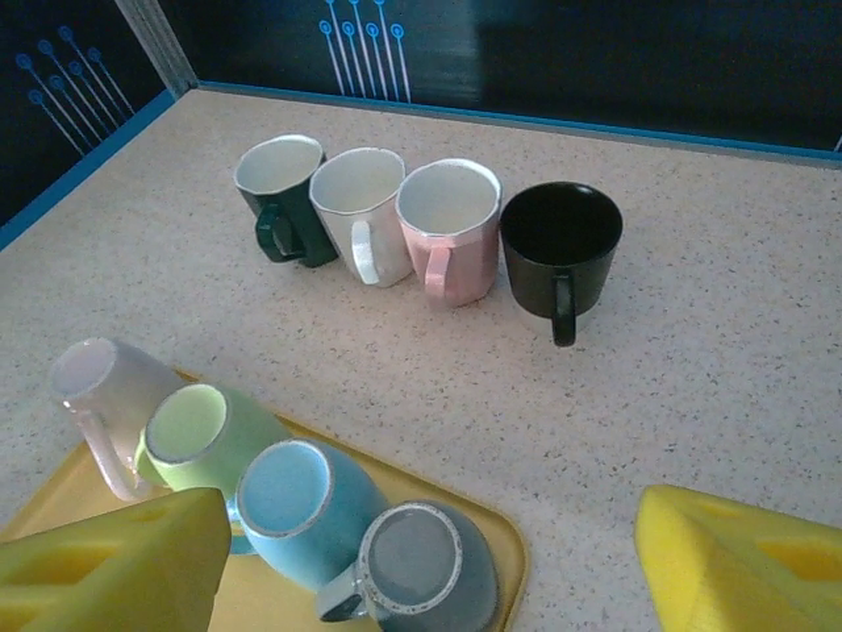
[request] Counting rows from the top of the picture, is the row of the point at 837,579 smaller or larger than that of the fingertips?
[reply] larger
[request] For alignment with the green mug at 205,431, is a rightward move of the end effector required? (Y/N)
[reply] N
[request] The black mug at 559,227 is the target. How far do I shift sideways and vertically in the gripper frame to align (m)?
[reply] right 0.108 metres and down 0.044 metres
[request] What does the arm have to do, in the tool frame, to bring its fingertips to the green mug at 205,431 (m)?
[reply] left 0.136 metres, down 0.129 metres and forward 0.185 metres
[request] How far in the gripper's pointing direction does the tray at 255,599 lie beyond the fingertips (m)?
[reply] 0.160 metres
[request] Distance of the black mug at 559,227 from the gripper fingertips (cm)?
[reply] 35.9 centimetres
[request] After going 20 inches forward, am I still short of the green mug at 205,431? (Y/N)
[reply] N
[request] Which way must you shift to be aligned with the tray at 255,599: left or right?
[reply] left
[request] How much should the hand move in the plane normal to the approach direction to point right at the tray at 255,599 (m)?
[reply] left 0.116 metres and down 0.253 metres
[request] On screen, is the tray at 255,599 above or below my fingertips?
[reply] below
